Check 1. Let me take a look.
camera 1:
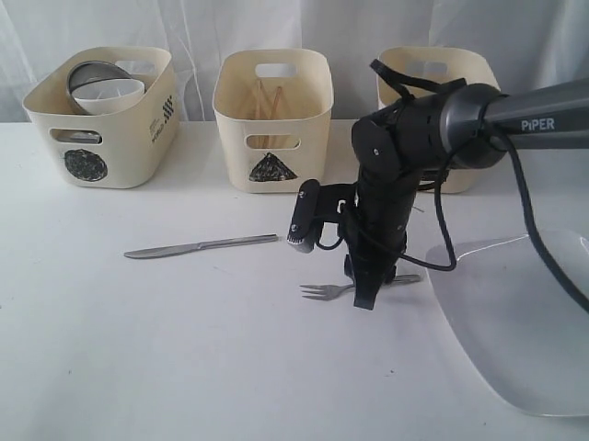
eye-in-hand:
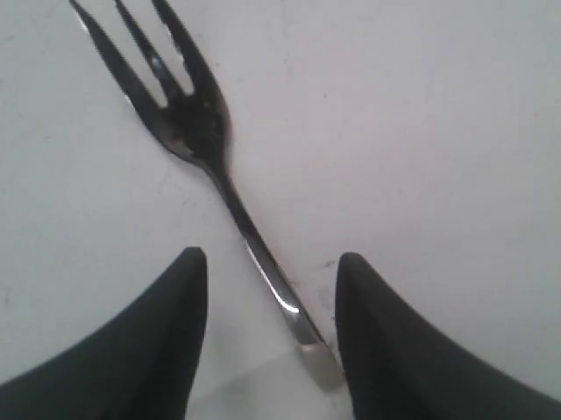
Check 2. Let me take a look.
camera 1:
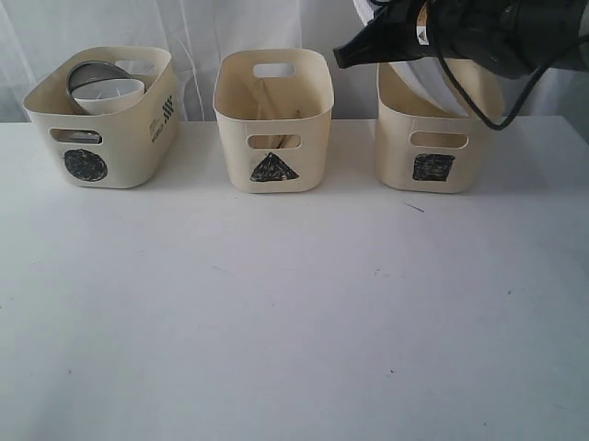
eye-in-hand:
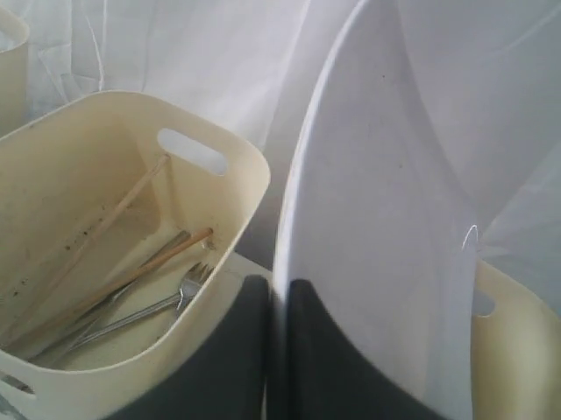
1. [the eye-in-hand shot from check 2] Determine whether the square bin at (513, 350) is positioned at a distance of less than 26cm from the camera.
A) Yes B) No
B
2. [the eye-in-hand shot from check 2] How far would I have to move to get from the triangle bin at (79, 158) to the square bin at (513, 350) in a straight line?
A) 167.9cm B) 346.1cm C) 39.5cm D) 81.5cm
C
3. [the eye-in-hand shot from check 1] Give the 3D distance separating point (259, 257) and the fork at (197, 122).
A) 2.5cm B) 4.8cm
B
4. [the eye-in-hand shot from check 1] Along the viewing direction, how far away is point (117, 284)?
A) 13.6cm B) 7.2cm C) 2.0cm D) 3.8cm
A
